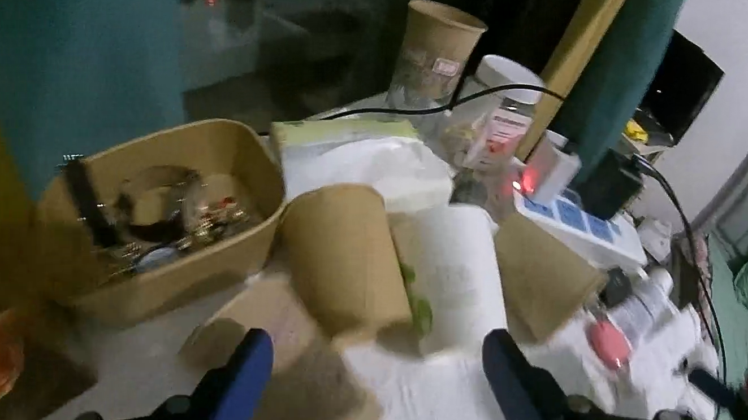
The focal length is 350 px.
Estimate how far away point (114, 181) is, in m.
0.202
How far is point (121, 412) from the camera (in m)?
0.148
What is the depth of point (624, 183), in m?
0.291
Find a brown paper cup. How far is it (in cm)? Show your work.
Pixel: (344, 263)
Edge pixels: (324, 187), (361, 335)
Size in pixels = sqrt((361 - 324)**2 + (335 - 187)**2) = 153 px
Actual size ~ 8.9 cm
Depth = focal length * actual size / size in pixels = 350 * 8.9 / 153 = 20.4 cm
